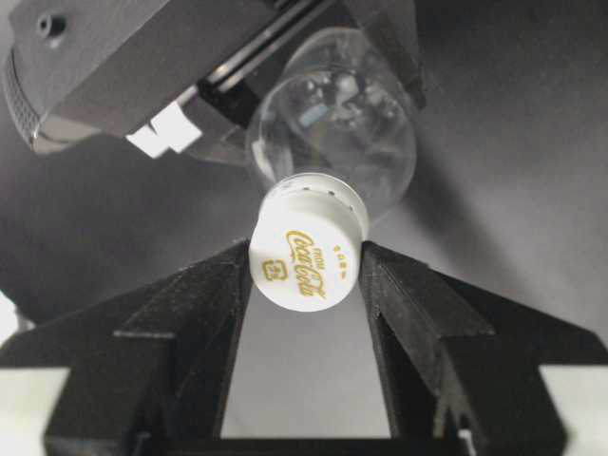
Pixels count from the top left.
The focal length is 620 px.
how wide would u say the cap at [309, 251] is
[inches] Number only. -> 1
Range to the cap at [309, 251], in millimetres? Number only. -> 157
